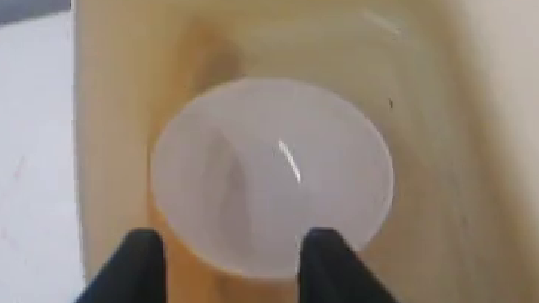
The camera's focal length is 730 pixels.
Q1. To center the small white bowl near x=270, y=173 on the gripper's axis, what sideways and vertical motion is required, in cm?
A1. Right: 2.5 cm, down: 11.2 cm

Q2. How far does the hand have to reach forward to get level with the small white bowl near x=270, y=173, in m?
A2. Roughly 0.257 m

